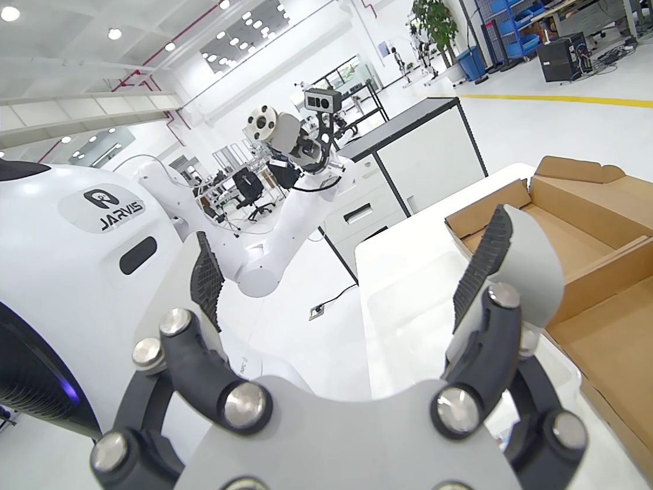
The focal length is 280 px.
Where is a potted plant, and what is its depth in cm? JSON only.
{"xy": [435, 18], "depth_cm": 416.9}
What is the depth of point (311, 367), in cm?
157.4
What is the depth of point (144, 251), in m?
0.354
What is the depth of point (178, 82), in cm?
603.6
